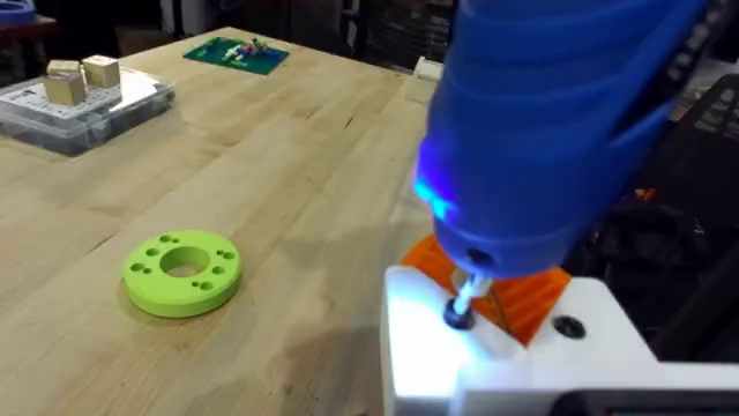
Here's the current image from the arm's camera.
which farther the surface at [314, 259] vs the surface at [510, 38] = the surface at [314, 259]
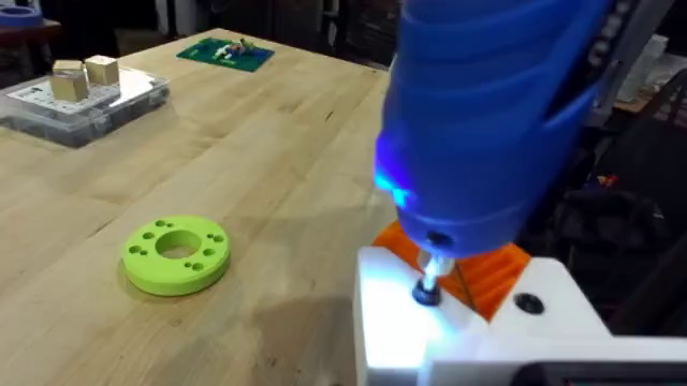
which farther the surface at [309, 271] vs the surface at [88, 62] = the surface at [88, 62]
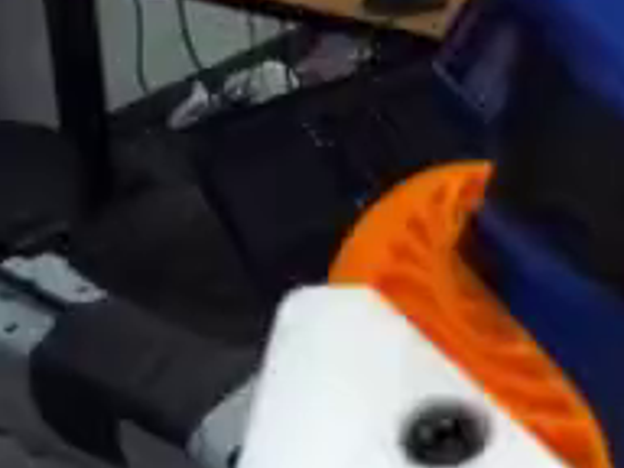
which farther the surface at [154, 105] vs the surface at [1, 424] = the surface at [154, 105]
